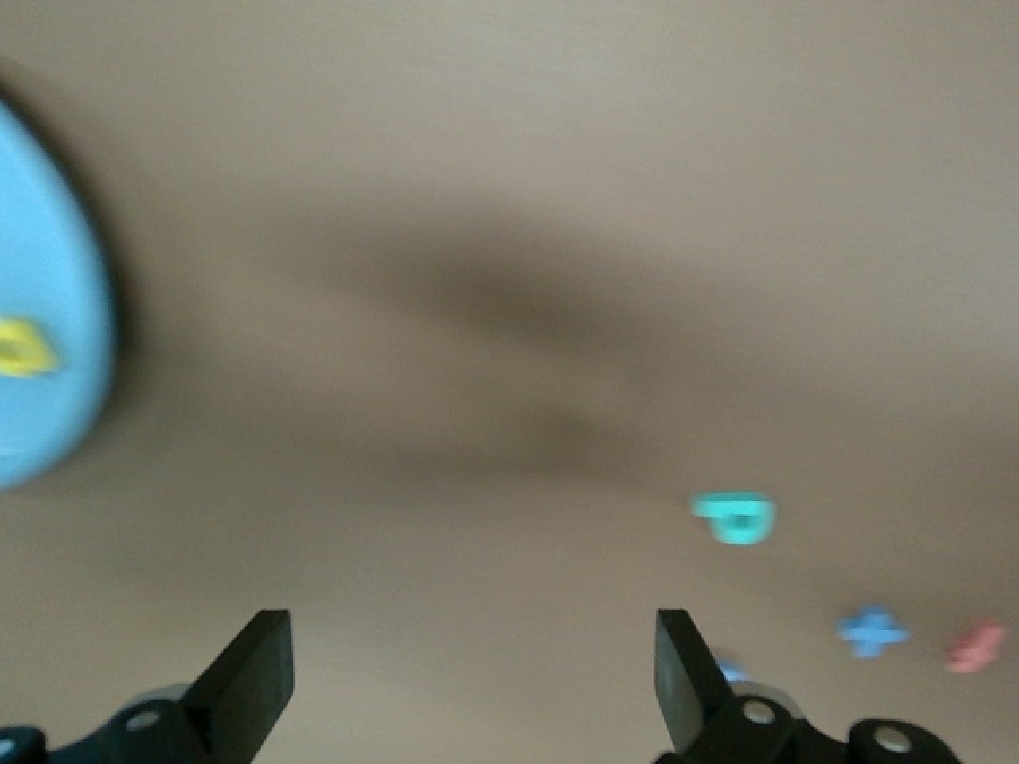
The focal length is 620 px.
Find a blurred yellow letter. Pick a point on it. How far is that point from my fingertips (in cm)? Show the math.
Where the fingertips would meet: at (475, 622), depth ≈ 16.4 cm
Blurred yellow letter: at (23, 349), depth ≈ 25.6 cm
Ahead = object depth - fingertip depth = 25.6 - 16.4 = 9.2 cm
Right of the fingertips ≈ -19.6 cm
Down from the fingertips ≈ -7.9 cm
Straight-line distance = √(ahead² + right² + down²) = √(9.2² + (-19.6)² + (-7.9)²) = 23.0 cm
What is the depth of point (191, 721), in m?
0.108
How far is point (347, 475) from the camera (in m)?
0.293
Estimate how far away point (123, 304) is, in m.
0.260
